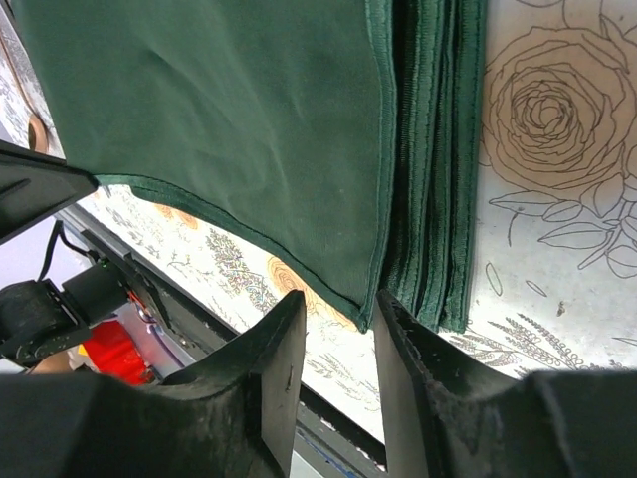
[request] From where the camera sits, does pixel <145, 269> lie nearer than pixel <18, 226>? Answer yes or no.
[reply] No
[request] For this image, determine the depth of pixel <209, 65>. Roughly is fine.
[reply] 18 cm
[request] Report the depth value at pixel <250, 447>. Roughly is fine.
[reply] 7 cm
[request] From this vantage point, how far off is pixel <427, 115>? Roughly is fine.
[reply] 12 cm
